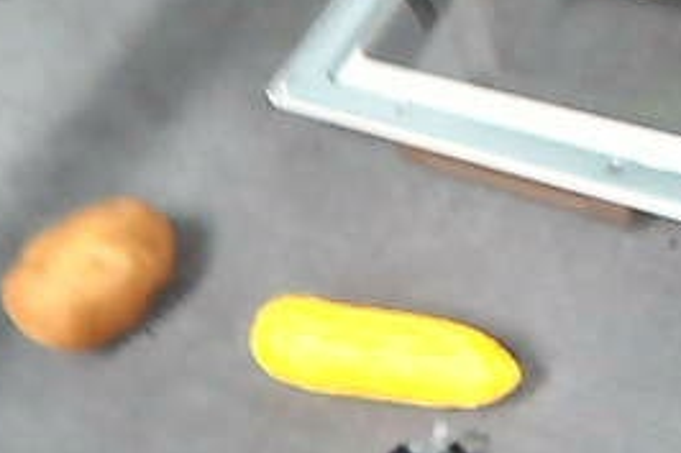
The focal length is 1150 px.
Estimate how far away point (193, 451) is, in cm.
57.3
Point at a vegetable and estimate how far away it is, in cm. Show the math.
Pixel: (318, 344)
Edge pixels: (252, 334), (520, 377)
Size in pixels = √((520 - 252)² + (377 - 334)²) = 271 px
Physical size ≈ 13.2 cm
Depth = focal length · physical size / size in pixels = 1150 · 13.2 / 271 = 56.0 cm
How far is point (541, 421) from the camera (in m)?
0.527
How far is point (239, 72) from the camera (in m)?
0.710
